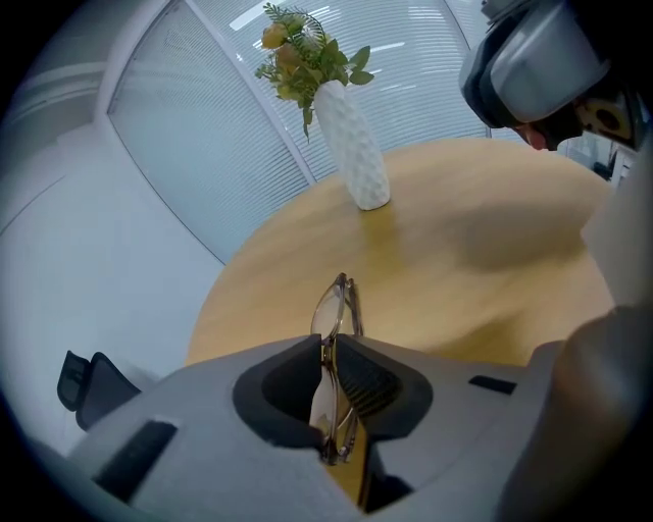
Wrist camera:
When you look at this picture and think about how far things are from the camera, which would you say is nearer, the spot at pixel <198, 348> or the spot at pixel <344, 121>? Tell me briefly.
The nearer one is the spot at pixel <344, 121>.

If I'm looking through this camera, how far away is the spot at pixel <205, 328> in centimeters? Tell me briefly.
It's roughly 22.6 centimeters from the lens.

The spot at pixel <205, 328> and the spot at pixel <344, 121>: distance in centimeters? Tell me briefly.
roughly 39.8 centimeters

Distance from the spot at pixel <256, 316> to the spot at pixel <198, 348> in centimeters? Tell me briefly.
About 14.8 centimeters apart.

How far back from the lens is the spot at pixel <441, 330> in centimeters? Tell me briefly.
It's about 8.2 centimeters away.

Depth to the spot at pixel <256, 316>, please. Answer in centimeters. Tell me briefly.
Maybe 18.3 centimeters.

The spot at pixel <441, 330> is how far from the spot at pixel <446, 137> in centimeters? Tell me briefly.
Around 100.0 centimeters, point to point.

